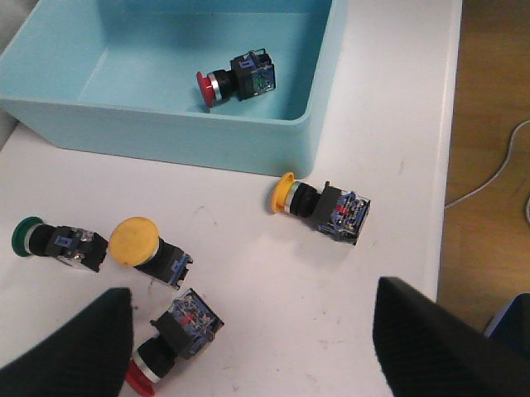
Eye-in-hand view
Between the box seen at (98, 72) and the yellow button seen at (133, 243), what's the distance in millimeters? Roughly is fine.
roughly 275 millimetres
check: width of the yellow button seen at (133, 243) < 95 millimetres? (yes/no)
yes
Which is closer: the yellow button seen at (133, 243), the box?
the yellow button
